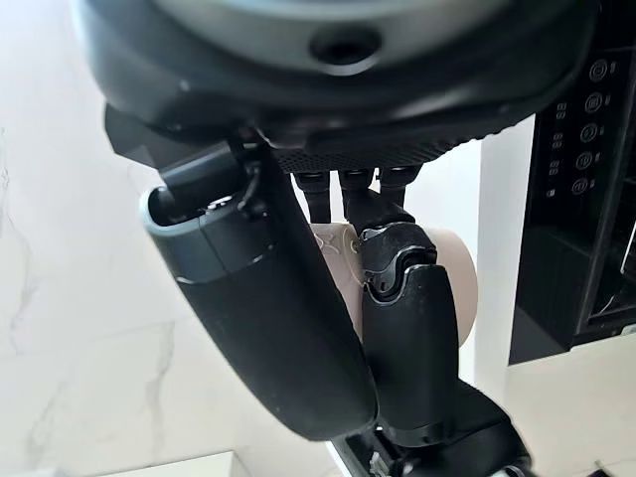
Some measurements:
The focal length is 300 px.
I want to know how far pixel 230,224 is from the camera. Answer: approximately 2.5 in
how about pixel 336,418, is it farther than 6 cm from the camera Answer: yes
